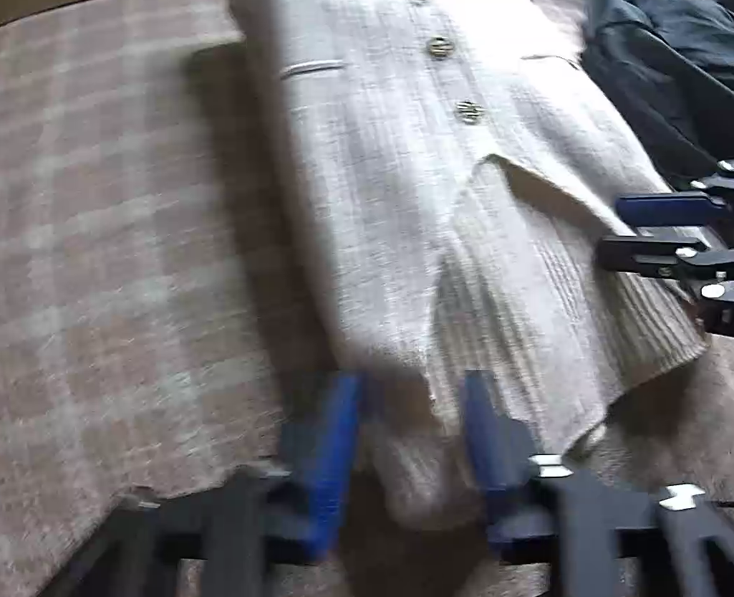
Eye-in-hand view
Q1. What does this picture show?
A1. A pale knitted garment with metallic buttons lies on a checked brown fabric surface, with black and blue gripper fingers reaching in at the bottom and right and some dark fabric at the upper right.

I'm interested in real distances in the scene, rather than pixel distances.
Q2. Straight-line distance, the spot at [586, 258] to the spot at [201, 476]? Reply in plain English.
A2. The segment joining the spot at [586, 258] and the spot at [201, 476] has a length of 6.6 inches.

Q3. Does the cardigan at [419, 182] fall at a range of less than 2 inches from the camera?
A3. no

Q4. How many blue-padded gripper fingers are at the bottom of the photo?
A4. There are two blue-padded fingers at the bottom.

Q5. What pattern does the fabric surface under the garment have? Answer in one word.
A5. Plaid

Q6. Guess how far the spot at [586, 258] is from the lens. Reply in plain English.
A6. From the viewpoint of this photo, the spot at [586, 258] is 6.4 inches away.

